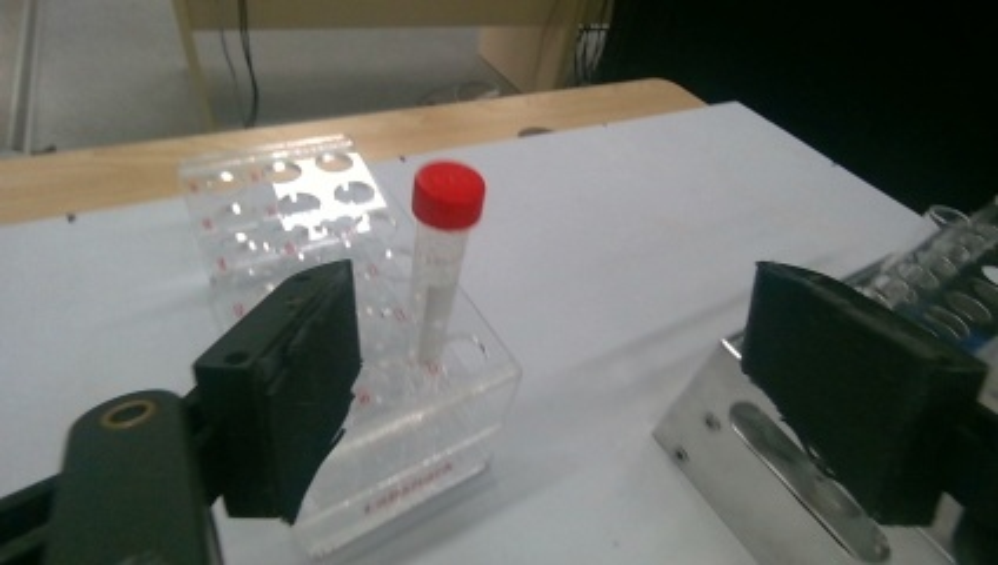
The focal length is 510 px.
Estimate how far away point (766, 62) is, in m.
1.032
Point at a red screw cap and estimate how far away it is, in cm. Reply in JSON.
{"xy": [448, 191], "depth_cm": 14.3}
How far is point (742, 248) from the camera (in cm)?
36.8
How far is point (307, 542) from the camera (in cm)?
17.7
